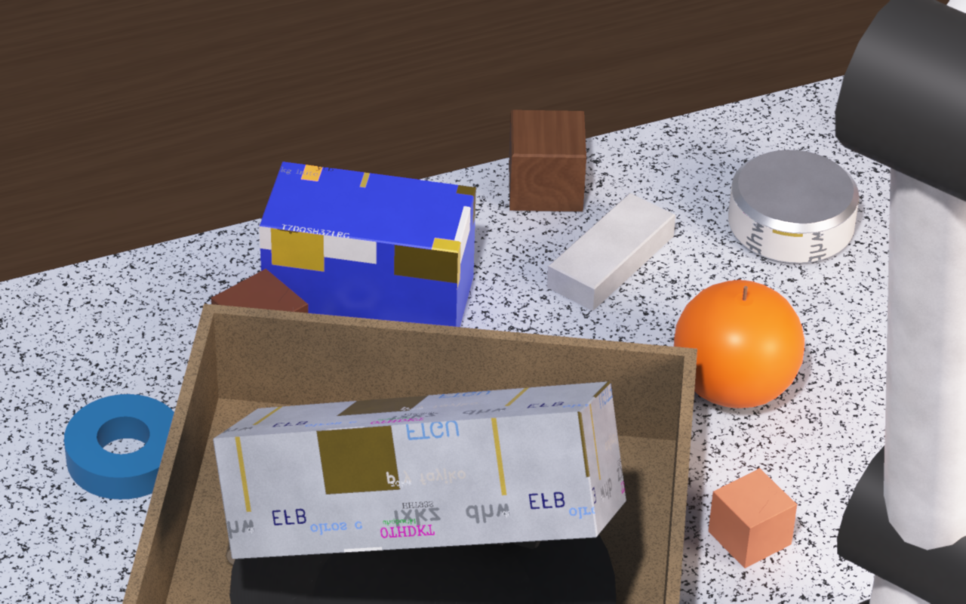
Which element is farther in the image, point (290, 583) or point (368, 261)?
point (368, 261)

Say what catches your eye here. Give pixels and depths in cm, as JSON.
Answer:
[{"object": "block", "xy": [752, 518], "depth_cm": 159.0}]

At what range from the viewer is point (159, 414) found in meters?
1.664

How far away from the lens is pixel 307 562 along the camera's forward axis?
1.586 meters

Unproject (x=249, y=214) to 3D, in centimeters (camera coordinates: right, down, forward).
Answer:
(-25.9, -9.7, 302.4)

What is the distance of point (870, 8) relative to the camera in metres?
3.339

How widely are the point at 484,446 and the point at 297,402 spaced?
0.877 feet

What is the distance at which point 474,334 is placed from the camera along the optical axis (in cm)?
164.2

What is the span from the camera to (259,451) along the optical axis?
1.489 metres

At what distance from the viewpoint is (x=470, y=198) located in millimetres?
1730

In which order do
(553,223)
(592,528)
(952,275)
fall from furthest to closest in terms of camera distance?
(553,223) → (592,528) → (952,275)

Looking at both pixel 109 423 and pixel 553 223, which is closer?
pixel 109 423

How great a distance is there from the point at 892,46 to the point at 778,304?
53.1 cm

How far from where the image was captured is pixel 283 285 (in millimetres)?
1717

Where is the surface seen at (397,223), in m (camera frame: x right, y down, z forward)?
(-0.054, -0.049, 1.711)

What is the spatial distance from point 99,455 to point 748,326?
0.400 meters

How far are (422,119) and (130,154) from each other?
13.29 inches

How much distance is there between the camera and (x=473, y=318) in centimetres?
176.3
